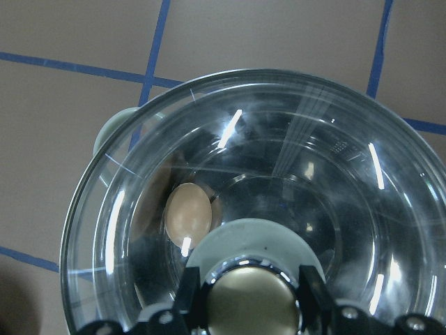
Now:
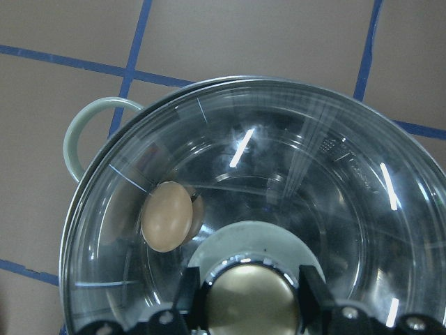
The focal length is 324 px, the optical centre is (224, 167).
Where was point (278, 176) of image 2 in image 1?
[293, 176]
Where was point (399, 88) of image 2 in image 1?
[411, 87]
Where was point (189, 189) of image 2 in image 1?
[208, 190]
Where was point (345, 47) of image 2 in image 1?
[356, 47]
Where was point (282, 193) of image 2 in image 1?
[297, 192]
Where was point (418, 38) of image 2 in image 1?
[430, 36]
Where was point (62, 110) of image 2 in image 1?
[86, 116]
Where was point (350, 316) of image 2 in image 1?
on the gripper
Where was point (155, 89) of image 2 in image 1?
hidden
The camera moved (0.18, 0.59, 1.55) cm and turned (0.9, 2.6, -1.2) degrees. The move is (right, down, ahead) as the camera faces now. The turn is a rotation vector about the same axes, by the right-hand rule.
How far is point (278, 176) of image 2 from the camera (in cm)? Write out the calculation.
Match in image 1: (293, 176)
Lens distortion: small
Without the rotation = (293, 176) rotated by (-0.9, -2.6, 1.2) degrees = (278, 182)
Disparity in y = 182 - 176 = 6 px, too small to triangulate
Depth by eye ~ 27.3 cm
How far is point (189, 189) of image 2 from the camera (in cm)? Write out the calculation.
Match in image 1: (208, 190)
Lens distortion: small
Without the rotation = (208, 190) rotated by (-0.9, -2.6, 1.2) degrees = (193, 195)
Disparity in y = 195 - 189 = 6 px, too small to triangulate
Depth by eye ~ 27.8 cm
